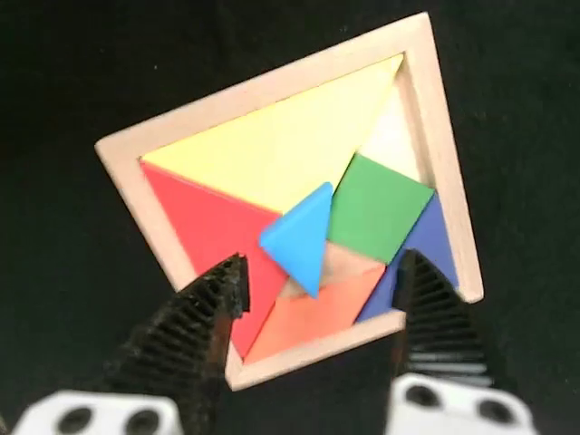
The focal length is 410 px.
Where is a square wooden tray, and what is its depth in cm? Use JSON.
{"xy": [127, 168], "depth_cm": 14.9}
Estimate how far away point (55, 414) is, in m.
0.07
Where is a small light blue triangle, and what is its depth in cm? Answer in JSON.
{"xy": [300, 240], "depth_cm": 15.7}
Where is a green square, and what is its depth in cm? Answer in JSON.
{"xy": [380, 208], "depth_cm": 16.7}
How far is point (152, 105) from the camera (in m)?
0.15
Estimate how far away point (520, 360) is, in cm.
21.4
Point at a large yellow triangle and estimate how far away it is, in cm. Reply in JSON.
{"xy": [272, 149], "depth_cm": 15.4}
